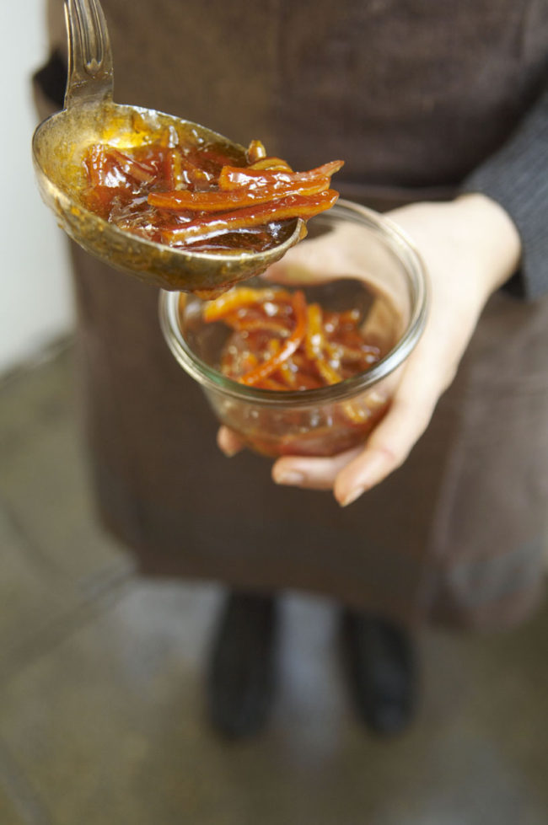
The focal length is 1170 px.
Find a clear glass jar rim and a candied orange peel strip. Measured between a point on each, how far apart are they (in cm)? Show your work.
Clear glass jar rim: pixel (344, 386), depth ≈ 44.1 cm
Candied orange peel strip: pixel (233, 196), depth ≈ 40.4 cm
Offset across the image ≈ 7.7 cm
Depth offset = 44.1 − 40.4 = 3.7 cm
Distance = √(offset across the image² + depth offset²) = √(7.7² + 3.7²) = 8.5 cm
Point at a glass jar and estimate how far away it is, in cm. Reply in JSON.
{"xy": [339, 402], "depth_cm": 45.4}
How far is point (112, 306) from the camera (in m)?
0.603
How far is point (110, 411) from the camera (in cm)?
66.5
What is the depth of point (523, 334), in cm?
56.2
